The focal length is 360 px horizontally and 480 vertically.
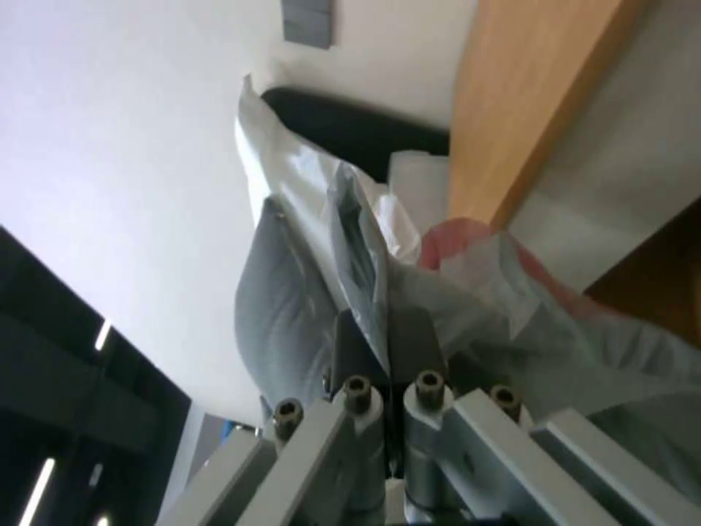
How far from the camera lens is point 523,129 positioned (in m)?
0.322

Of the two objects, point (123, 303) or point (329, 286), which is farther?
point (123, 303)

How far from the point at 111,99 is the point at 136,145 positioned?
0.380ft

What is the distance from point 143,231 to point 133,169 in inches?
11.55

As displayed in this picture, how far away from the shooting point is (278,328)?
0.686 m

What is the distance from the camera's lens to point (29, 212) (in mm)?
1297

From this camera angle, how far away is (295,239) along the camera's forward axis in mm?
725

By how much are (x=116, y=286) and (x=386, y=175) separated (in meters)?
1.518

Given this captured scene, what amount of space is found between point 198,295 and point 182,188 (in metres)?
0.656

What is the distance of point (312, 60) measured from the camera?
2.293ft

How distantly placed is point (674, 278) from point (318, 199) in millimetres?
602

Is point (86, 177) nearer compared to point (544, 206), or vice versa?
point (544, 206)

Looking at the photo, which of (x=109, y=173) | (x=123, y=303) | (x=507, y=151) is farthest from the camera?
(x=123, y=303)

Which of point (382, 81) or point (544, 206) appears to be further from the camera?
point (382, 81)

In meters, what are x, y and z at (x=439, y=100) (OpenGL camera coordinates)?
(0.177, 0.251, -0.719)

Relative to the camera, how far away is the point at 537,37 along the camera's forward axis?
0.322 m

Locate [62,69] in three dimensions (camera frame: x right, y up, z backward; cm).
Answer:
(-66.9, 33.9, -80.6)

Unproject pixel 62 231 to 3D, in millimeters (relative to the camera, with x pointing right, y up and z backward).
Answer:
(-1125, 97, -1356)

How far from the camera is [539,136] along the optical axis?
287mm

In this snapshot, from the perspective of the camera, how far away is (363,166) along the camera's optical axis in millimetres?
768

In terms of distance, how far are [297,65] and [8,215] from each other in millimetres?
1377

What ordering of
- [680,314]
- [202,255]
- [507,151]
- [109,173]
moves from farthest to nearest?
[202,255]
[109,173]
[680,314]
[507,151]

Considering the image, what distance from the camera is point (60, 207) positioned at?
1233 mm
